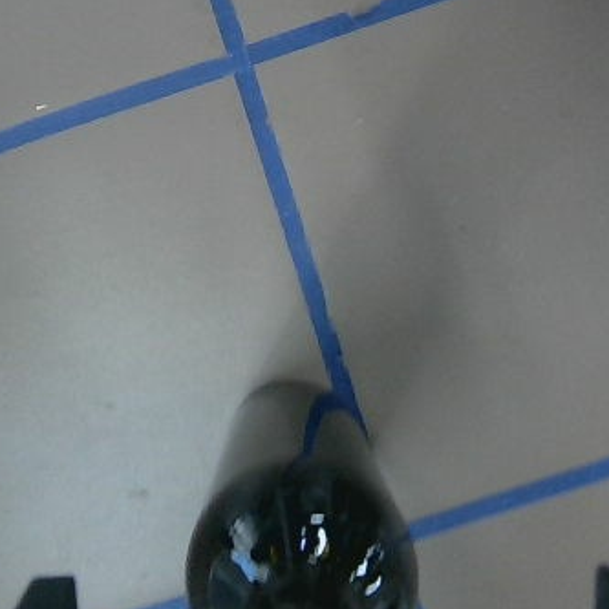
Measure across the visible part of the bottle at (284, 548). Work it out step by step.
Physical size ≈ 6.8 cm
Edge pixels: (191, 548), (412, 548)
Size in pixels = 412 − 191 = 221 px
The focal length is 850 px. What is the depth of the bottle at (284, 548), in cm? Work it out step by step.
Depth = focal length × physical size / size in pixels = 850 × 6.8 / 221 = 26.2 cm
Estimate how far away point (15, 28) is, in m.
0.395
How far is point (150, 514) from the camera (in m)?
0.411
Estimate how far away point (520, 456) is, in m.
0.408
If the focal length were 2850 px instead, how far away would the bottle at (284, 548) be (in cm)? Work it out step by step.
Depth = focal length × physical size / size in pixels = 2850 × 6.8 / 221 = 87.7 cm
